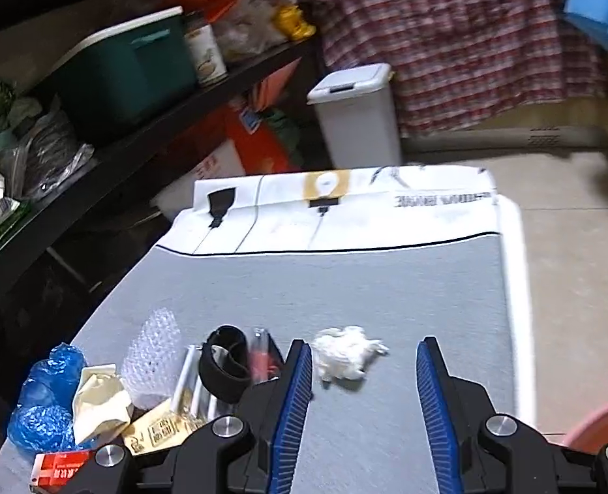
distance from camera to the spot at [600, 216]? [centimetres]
Approx. 75.1 cm.
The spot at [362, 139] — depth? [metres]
Approx. 1.000 m.
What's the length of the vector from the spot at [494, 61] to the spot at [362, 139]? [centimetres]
Approx. 43.0 cm.
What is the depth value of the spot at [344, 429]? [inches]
Approx. 9.8 in.
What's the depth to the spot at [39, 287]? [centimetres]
Approx. 52.8 cm.
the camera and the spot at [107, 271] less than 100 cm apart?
Yes.
